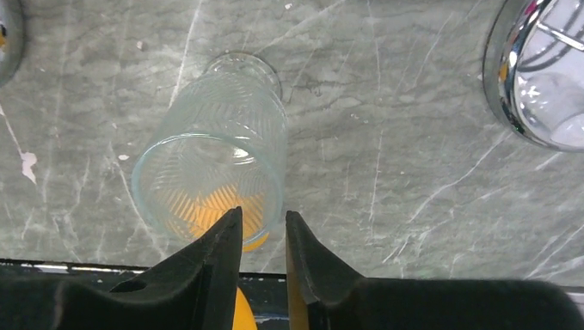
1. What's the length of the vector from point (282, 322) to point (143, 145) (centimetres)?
25.1
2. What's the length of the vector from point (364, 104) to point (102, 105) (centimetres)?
18.8
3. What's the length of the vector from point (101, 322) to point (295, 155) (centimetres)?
25.2
